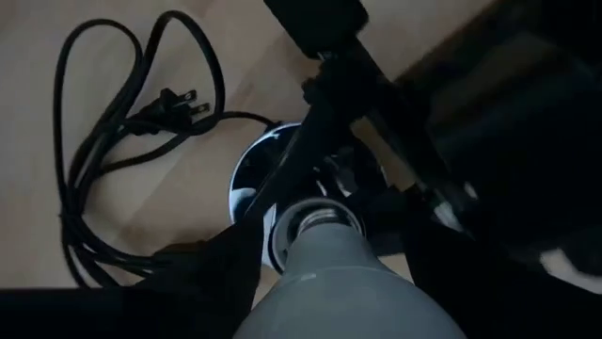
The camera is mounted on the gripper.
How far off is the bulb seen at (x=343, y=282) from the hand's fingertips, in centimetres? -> 5
